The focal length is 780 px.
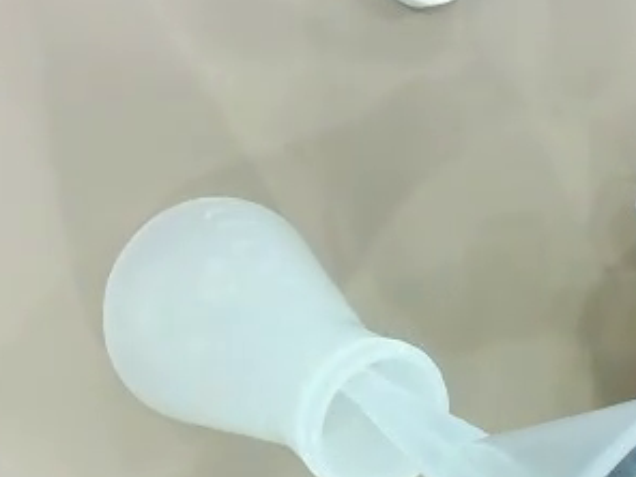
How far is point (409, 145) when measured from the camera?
40.4cm

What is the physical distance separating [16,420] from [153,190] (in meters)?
0.122

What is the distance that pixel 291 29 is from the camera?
1.205ft

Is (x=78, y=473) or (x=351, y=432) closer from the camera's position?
(x=351, y=432)

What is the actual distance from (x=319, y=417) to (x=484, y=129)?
258 mm

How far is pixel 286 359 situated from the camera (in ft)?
0.749

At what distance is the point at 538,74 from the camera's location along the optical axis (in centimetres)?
43.4

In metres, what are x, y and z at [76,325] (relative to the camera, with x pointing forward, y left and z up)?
(0.341, 0.111, -0.037)

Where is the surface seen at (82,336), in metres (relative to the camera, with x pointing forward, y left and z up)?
(0.342, 0.108, -0.042)

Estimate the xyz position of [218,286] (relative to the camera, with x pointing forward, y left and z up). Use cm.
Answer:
(28.7, 3.7, -1.7)

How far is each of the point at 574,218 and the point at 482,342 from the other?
9.9 cm

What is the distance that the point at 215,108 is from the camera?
35.7 cm

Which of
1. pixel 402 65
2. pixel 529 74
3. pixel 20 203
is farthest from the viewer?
pixel 529 74

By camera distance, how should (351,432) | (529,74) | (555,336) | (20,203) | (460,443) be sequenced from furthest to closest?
(555,336) → (529,74) → (20,203) → (351,432) → (460,443)

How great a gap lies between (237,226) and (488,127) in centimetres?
16.8

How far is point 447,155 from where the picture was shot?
41.5 cm

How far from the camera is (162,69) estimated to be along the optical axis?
1.126 feet

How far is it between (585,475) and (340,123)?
0.970 ft

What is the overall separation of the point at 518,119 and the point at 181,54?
196mm

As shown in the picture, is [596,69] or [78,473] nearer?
[78,473]

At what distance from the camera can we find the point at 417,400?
0.657ft

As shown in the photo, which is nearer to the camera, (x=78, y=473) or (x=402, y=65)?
(x=78, y=473)

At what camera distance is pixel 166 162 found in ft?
1.149
